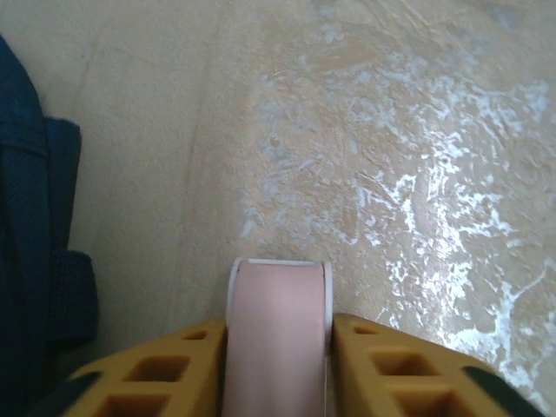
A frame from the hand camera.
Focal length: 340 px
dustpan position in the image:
No dustpan in this image.
more distant of the spot at pixel 314,50 / the spot at pixel 256,404:
spot at pixel 314,50
beige table in view:
Yes.
can see the pink block:
Yes.
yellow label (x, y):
No yellow label in this image.
the spot at pixel 307,309–the spot at pixel 269,246 distance (cm):
3.3
